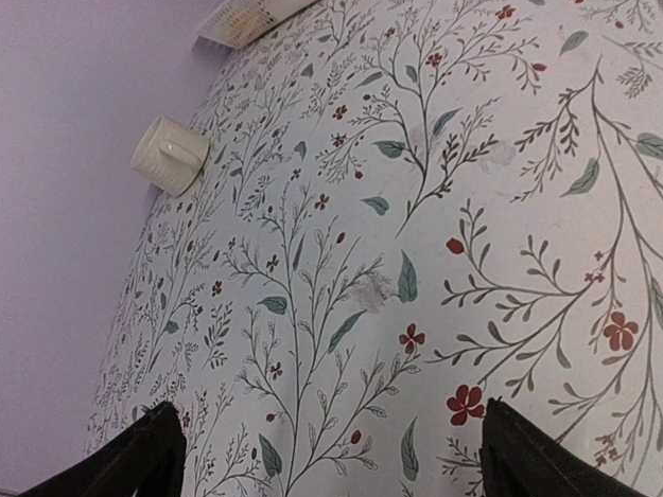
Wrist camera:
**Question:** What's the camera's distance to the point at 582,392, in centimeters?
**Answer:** 11.7 cm

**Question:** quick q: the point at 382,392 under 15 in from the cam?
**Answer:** Yes

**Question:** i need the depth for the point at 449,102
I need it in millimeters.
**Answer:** 226 mm

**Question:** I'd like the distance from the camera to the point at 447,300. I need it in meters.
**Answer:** 0.177 m

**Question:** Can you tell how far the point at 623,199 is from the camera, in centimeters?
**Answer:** 13.0 cm

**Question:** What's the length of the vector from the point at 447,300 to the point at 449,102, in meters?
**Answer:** 0.138 m

